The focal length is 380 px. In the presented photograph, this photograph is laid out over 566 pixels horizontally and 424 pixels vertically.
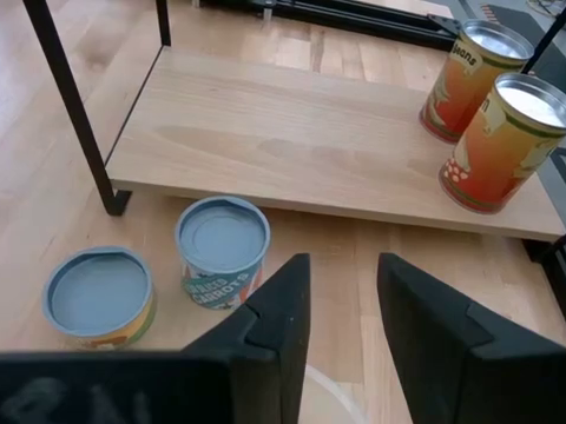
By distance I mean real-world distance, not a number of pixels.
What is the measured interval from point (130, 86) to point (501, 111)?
0.378 meters

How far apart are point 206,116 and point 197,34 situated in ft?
0.767

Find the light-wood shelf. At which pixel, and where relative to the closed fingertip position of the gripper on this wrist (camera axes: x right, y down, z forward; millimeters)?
(313, 140), offset (10, -85, 250)

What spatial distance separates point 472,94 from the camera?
34.4 centimetres

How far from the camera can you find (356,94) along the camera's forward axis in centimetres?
41.8

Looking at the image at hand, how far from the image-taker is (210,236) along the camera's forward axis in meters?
0.271

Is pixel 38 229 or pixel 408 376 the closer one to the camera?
pixel 408 376

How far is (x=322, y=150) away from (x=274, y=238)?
9.2cm

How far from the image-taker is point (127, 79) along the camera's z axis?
446mm

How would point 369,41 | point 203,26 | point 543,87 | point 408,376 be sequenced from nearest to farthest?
point 408,376 < point 543,87 < point 203,26 < point 369,41

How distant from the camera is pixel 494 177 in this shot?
0.995 feet

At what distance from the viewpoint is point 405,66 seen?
1.849 ft

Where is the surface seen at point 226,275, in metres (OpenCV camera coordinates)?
(-0.036, 0.041, 0.252)

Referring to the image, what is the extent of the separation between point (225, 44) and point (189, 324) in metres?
0.393

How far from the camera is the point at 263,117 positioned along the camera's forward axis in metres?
0.369

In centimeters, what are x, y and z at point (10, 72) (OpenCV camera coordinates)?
(-28.7, -14.8, 42.4)

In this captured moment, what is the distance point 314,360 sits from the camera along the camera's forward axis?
0.278 m

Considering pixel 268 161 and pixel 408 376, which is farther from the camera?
pixel 268 161
